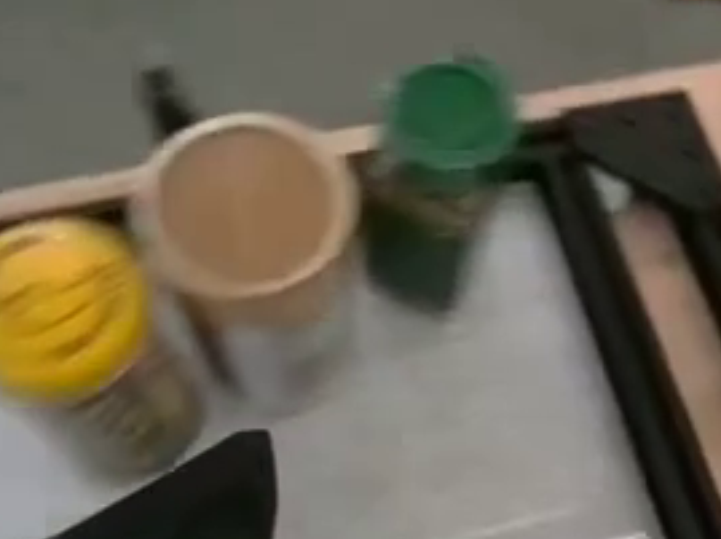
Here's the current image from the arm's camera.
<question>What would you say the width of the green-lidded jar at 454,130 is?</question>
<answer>3.9cm</answer>
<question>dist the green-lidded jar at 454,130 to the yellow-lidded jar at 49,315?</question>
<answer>12.8cm</answer>
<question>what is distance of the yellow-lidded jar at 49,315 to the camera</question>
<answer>23.5cm</answer>
